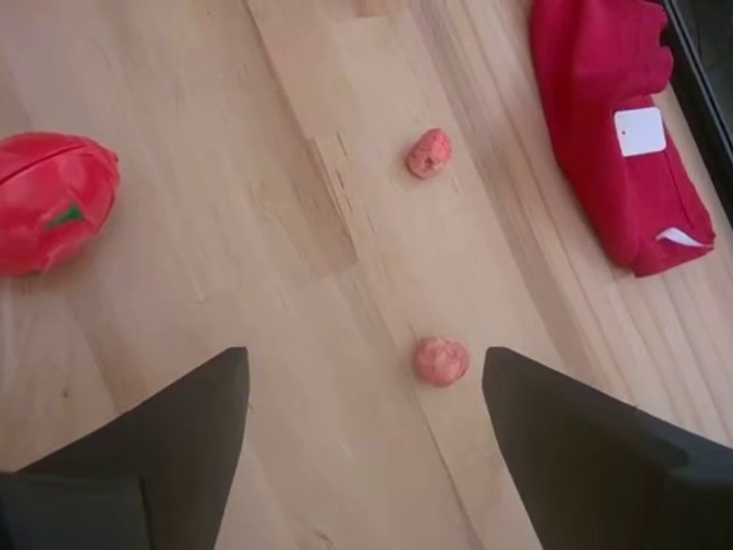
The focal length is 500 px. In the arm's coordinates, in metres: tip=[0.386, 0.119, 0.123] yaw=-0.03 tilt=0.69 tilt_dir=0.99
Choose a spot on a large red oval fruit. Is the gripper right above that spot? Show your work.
Large red oval fruit: pixel (20, 205)
Going straight down, the gripper lands at: (232, 375)
Error right in the image ≈ -0.087 m
Error up in the image ≈ 0.053 m
Image right, in the arm's axes = (cos(yaw), sin(yaw)) = (cos(-0.03), sin(-0.03)) = (1.000, -0.030)
Image up, in the arm's axes = (-sin(yaw), cos(yaw)) = (0.030, 1.000)
Move = error right · image right + error up · image up = -0.087 · (1.000, -0.030) + 0.053 · (0.030, 1.000) = (-0.085, 0.056) m
Target = tip + move = (0.386, 0.119) + (-0.085, 0.056) = (0.301, 0.175) m
Distance to move = √((-0.085)² + 0.056²) = 0.102 m
Lined up (within 0.02 m)? 0.102 ≥ 0.02, so no
